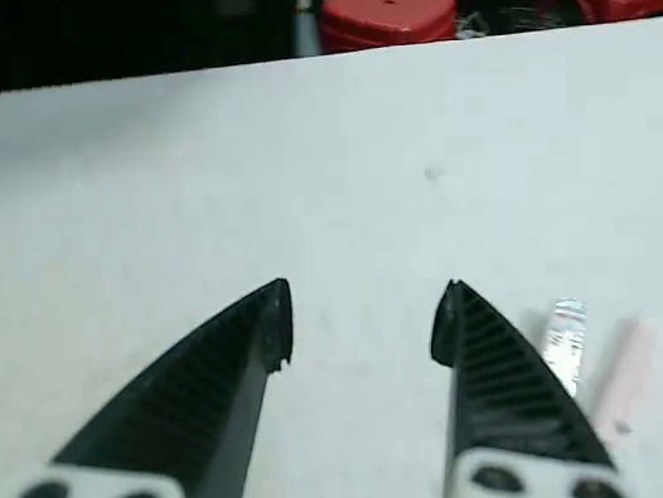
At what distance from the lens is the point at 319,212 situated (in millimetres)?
337

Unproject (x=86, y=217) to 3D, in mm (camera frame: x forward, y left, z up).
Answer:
(334, 143, 18)

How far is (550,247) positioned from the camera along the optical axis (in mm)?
313

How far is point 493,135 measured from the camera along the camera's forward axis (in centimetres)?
40.0

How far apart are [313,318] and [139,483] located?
202 mm

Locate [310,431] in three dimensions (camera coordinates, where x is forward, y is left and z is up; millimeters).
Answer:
(234, 8, -75)

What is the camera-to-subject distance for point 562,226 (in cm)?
32.6

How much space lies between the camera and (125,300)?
0.287 m

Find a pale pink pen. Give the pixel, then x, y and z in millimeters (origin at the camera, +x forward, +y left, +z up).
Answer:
(622,377), at (249, -127, -56)

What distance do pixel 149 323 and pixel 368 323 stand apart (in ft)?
0.348

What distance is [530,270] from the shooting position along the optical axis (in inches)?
11.81

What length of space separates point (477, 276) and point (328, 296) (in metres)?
0.079

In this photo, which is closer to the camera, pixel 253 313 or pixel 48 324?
pixel 253 313

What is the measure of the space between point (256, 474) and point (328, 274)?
0.111 meters

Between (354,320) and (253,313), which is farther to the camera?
(354,320)

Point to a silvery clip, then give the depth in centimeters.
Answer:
(567, 334), 25.7 centimeters

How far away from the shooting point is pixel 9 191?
0.352m

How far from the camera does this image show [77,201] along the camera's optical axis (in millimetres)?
345

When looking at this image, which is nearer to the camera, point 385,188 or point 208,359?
point 208,359
